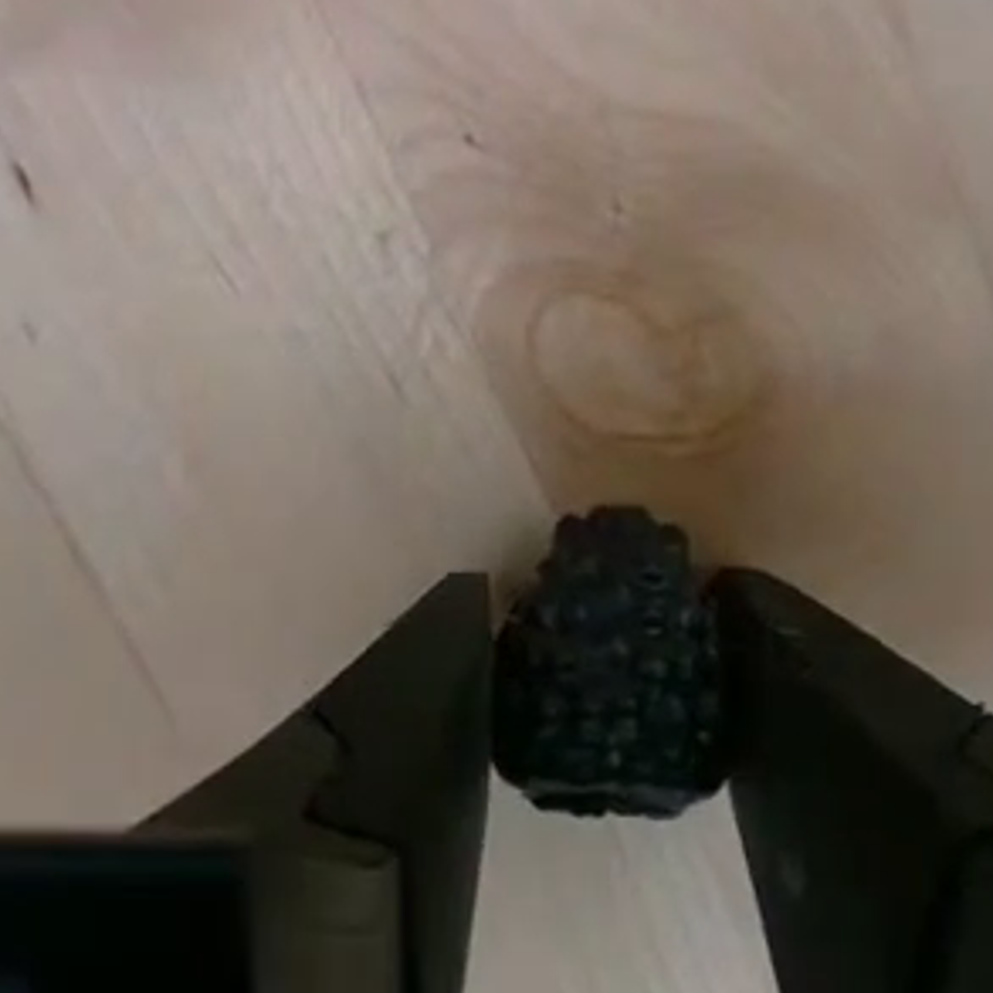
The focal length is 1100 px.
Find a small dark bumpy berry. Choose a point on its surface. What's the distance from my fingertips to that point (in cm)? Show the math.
Where the fingertips would meet: at (613, 626), depth: about 11.0 cm
Small dark bumpy berry: at (608, 659), depth: about 9.0 cm
Ahead = object depth - fingertip depth = 9.0 - 11.0 = -2.0 cm
Right of the fingertips: about -0.2 cm
Down from the fingertips: about -0.1 cm
Total distance = sqrt(ahead^2 + right^2 + down^2) = sqrt((-2.0)^2 + (-0.2)^2 + (-0.1)^2) = 2.0 cm
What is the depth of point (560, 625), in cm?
9.1
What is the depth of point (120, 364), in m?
0.10
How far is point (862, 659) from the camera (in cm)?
8.4
